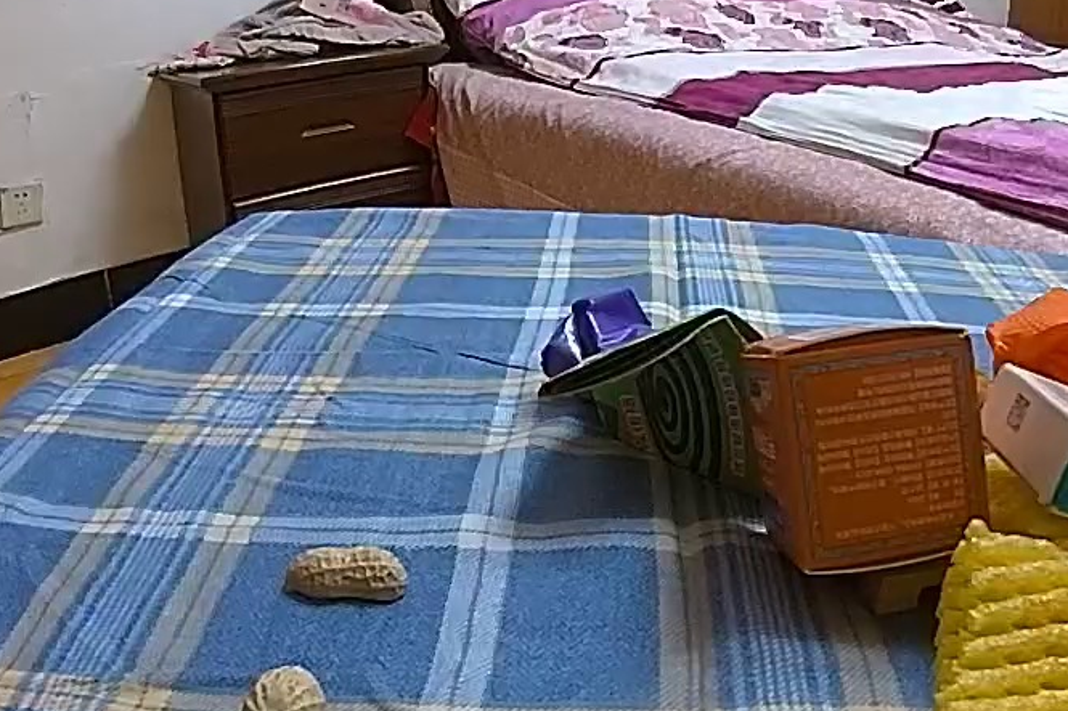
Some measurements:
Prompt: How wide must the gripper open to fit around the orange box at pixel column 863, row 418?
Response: 4.9 centimeters.

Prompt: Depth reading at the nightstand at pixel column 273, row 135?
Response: 155.3 centimeters.

